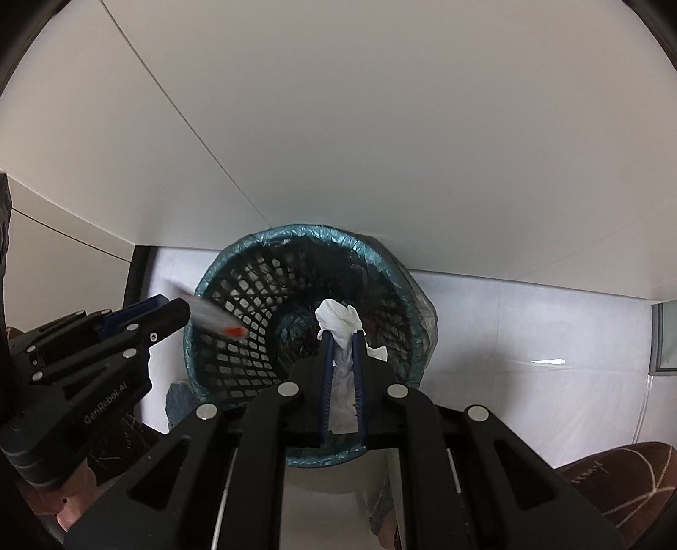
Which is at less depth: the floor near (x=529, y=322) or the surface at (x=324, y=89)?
The surface at (x=324, y=89)
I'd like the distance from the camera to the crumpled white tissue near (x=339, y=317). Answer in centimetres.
12.6 cm
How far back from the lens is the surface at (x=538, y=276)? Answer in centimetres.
35.0 cm
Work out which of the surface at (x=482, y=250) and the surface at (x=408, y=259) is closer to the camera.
The surface at (x=482, y=250)
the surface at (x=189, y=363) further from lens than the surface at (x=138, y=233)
No
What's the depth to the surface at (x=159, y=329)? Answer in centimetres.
11.3 cm
